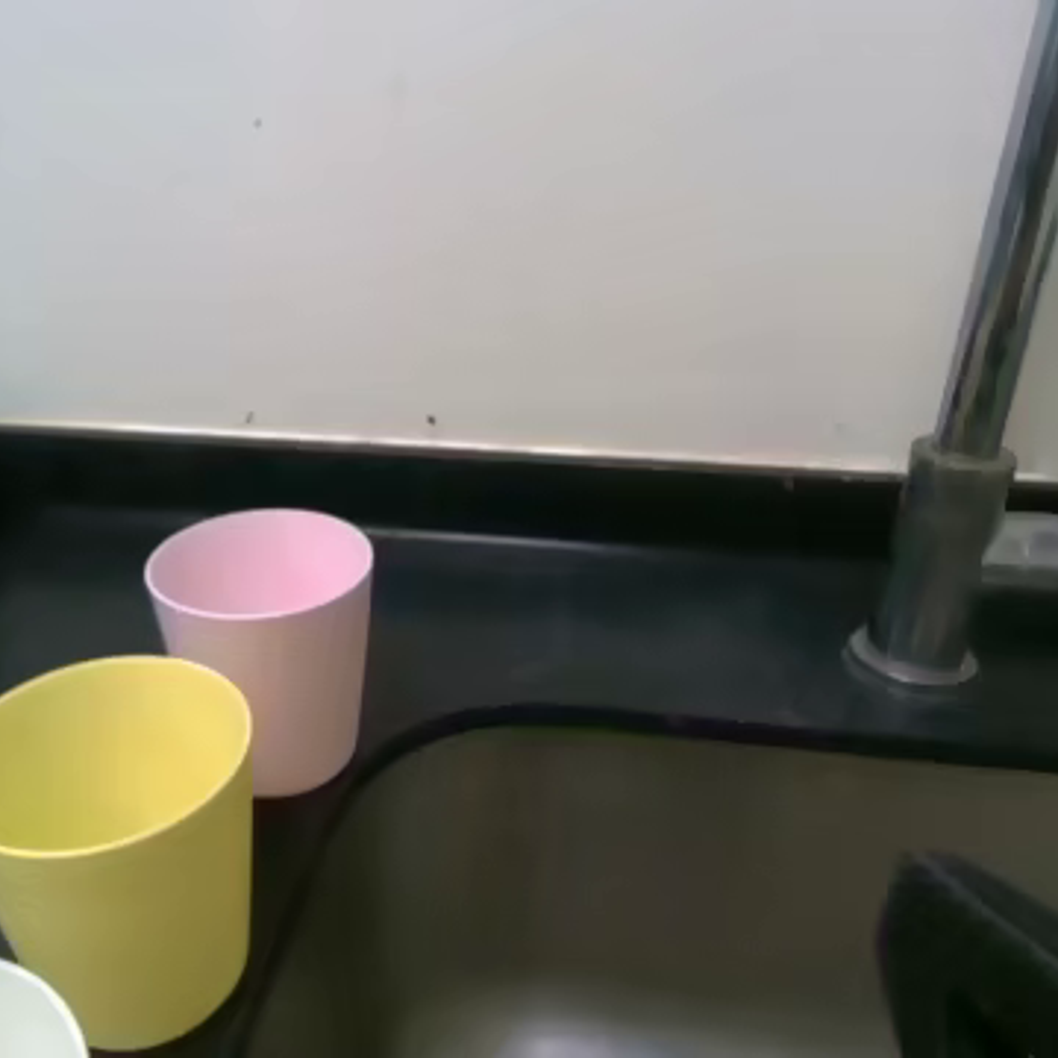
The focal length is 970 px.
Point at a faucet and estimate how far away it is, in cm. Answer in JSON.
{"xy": [962, 542], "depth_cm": 35.1}
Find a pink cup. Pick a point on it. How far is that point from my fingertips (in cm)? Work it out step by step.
Where the fingertips would meet: pixel (415, 834), depth ~ 9.9 cm
Pink cup: pixel (257, 577), depth ~ 34.7 cm
Forward = object depth - fingertip depth = 34.7 - 9.9 = 24.8 cm
Right of the fingertips ~ -5.6 cm
Down from the fingertips ~ -1.6 cm
Straight-line distance = sqrt(forward**2 + right**2 + down**2) = sqrt(24.8**2 + (-5.6)**2 + (-1.6)**2) = 25.5 cm
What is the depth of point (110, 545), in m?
0.504
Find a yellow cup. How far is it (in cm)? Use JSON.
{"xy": [95, 783], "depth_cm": 27.4}
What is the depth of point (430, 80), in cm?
41.9
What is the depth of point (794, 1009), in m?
0.266
